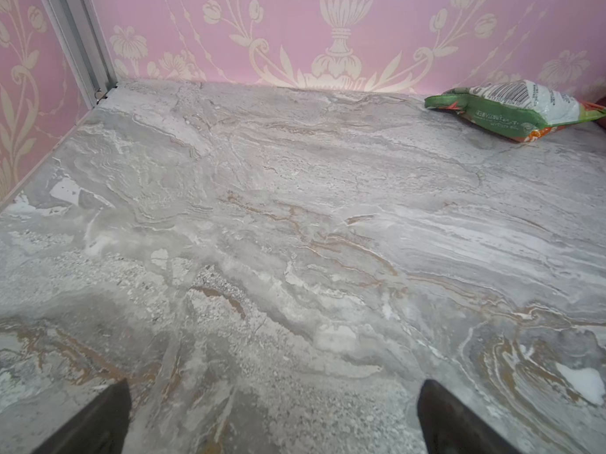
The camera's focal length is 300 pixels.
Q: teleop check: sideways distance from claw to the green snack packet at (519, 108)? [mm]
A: For the fingers to line up with the green snack packet at (519, 108), the hand should shift 226 mm to the right.
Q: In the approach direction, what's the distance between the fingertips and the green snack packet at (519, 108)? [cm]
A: Measured along the approach axis, the fingertips are short of the green snack packet at (519, 108) by 22.1 cm.
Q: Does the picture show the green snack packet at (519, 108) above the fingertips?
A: Yes.
